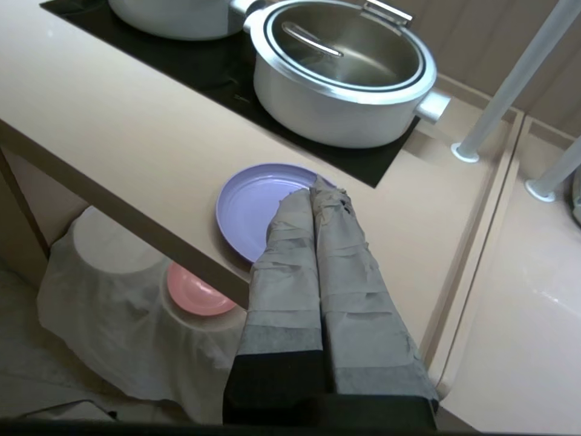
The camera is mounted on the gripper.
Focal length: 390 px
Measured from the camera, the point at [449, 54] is 0.852 m away.
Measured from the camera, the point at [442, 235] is 0.606 m away.
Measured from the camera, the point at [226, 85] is 0.741 m away.
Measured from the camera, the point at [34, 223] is 0.881 m away.
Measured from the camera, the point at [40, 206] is 0.869 m away.
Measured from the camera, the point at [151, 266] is 0.947 m away.
